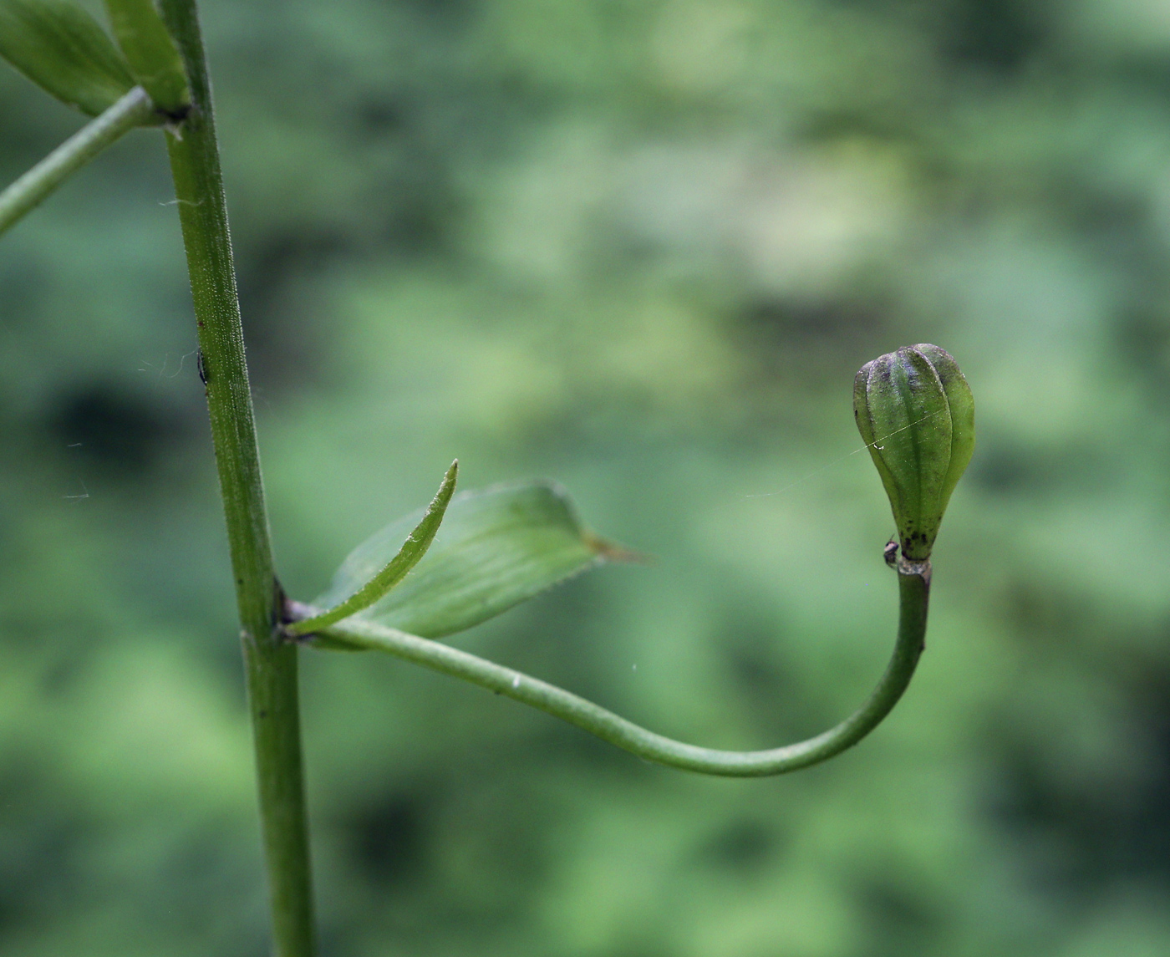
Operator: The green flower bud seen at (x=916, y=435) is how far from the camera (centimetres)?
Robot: 15.9
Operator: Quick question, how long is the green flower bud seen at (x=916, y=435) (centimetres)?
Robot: 2.1
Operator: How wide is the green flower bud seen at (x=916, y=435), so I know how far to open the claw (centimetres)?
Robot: 1.1
